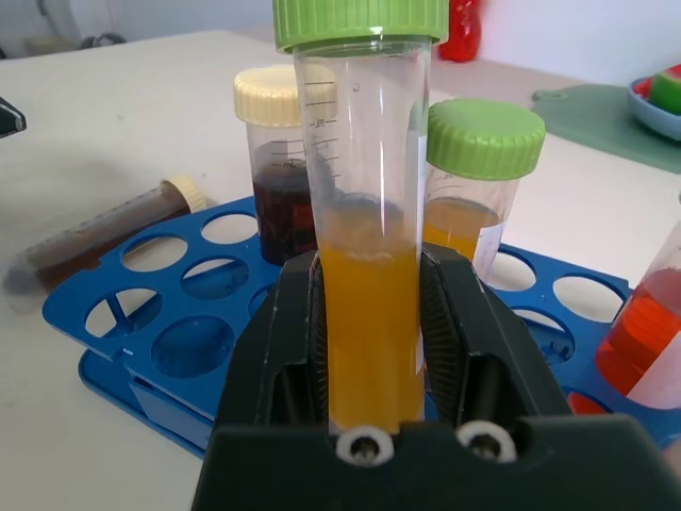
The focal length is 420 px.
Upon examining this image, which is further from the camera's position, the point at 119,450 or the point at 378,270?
the point at 119,450

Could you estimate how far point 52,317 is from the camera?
0.150 m

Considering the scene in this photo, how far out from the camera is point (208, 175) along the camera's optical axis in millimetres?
331

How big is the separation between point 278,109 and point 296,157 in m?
0.018

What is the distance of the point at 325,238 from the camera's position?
0.093m

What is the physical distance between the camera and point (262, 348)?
0.069 metres

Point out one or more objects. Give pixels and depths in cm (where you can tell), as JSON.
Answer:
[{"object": "red-filled tube", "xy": [649, 340], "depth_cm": 11.9}, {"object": "tall yellow-filled tube", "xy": [365, 212]}]

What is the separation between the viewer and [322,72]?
0.077m

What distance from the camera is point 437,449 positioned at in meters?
0.058

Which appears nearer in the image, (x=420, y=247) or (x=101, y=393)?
(x=420, y=247)

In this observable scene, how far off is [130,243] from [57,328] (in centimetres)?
5.0

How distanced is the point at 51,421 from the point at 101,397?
0.019 m

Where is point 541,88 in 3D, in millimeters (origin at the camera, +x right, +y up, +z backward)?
(255, 207, -528)

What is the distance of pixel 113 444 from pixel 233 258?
87 mm

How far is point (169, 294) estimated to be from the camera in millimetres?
162

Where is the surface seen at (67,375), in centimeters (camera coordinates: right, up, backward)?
(-12.2, -5.5, -18.6)

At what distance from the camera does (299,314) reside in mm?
74

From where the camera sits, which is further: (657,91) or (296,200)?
(657,91)
